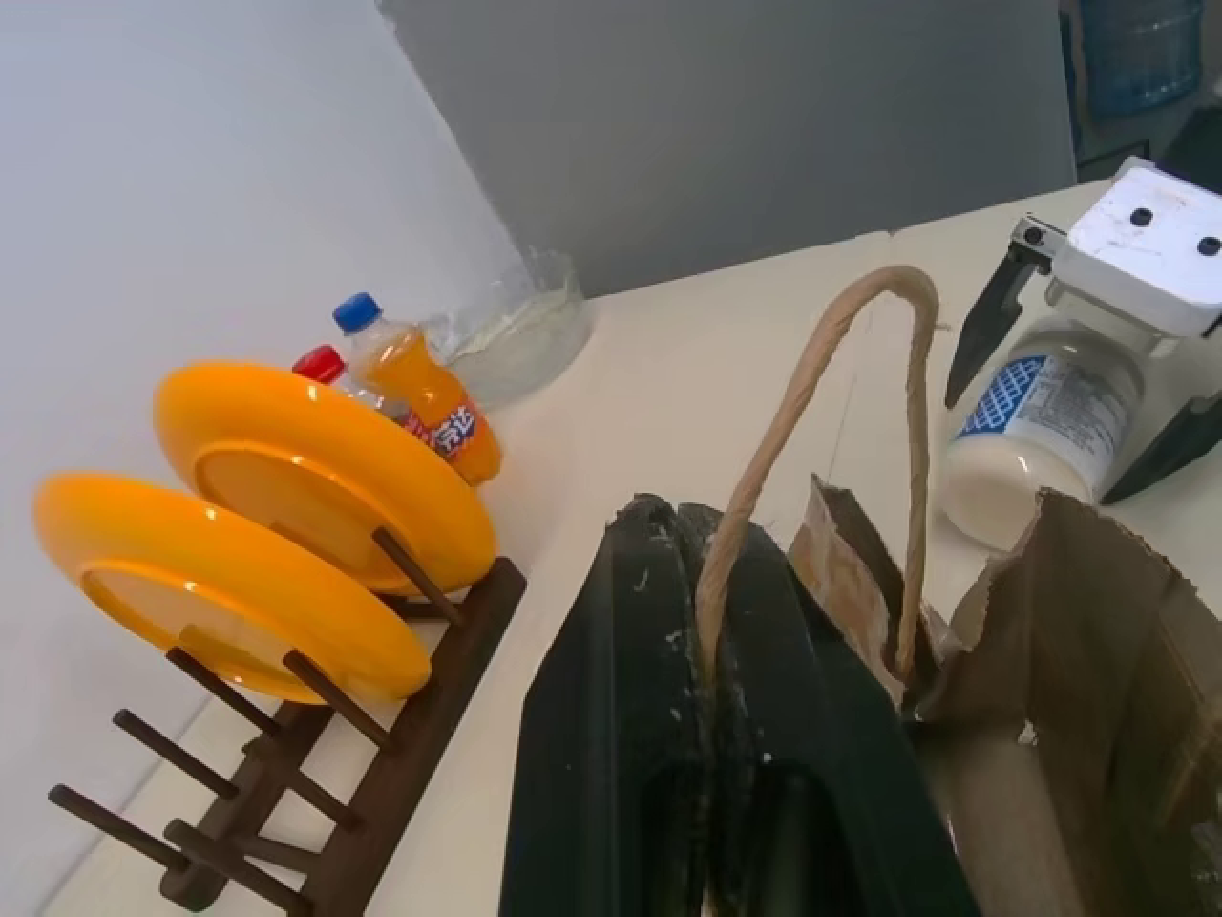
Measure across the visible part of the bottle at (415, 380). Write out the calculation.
Actual size ≈ 15.2 cm
Edges: (341, 306), (499, 464)
Size in pixels = √((499 − 341)² + (464 − 306)²) = 223 px
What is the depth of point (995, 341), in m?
0.324
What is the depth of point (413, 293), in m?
0.682
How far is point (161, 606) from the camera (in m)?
0.325
